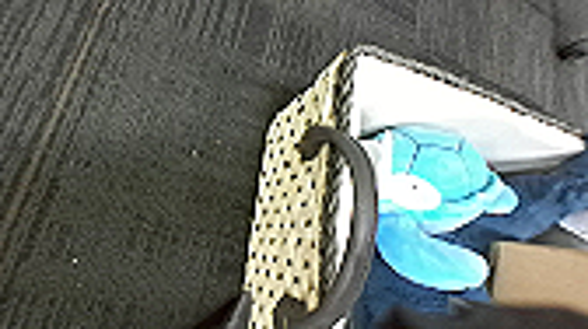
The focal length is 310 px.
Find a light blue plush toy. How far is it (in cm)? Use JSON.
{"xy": [439, 187], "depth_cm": 28.5}
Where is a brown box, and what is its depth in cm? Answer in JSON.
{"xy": [540, 274], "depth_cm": 26.2}
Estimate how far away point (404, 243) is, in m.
0.269
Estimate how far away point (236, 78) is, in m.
0.383
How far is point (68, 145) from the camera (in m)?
0.298
